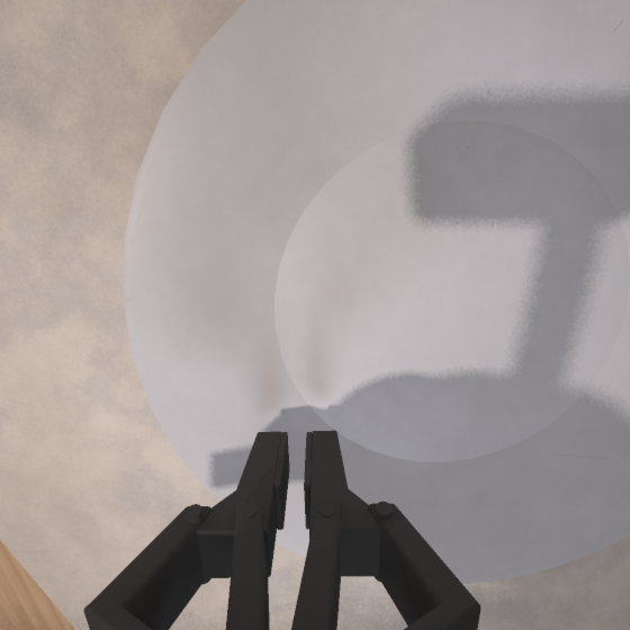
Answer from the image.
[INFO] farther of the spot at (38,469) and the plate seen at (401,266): the spot at (38,469)
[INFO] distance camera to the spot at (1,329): 152 mm
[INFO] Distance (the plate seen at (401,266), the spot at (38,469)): 194 mm
